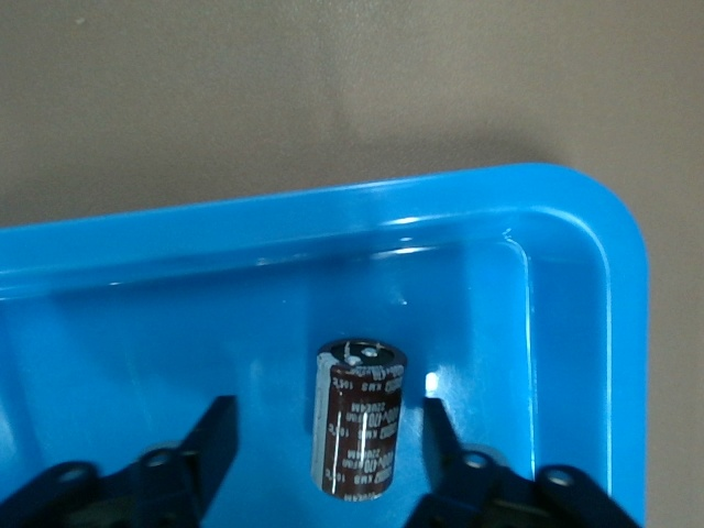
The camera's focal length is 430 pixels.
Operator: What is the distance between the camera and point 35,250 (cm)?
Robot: Depth: 11.4 centimetres.
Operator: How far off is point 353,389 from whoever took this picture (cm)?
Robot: Maybe 13.2 centimetres.
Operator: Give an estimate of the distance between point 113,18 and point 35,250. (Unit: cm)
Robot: Straight line: 7.9 centimetres.
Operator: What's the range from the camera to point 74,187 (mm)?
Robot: It's roughly 145 millimetres from the lens.
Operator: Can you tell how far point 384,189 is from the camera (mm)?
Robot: The depth is 113 millimetres.
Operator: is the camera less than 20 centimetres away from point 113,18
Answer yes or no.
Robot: yes
